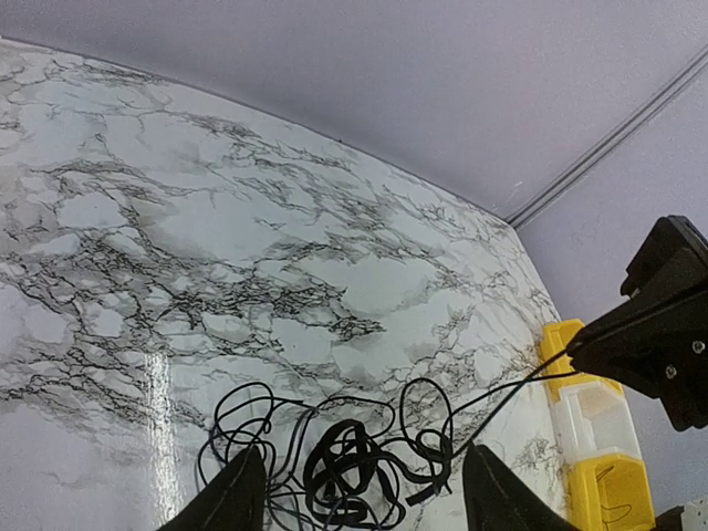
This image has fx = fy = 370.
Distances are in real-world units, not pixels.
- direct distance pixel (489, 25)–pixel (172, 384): 24 in
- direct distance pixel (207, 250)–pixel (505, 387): 15 in
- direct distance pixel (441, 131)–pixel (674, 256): 22 in
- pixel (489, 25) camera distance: 18 in
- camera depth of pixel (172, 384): 9 in
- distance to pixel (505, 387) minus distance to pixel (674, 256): 13 in
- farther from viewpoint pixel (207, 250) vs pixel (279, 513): pixel (207, 250)
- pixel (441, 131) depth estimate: 25 in
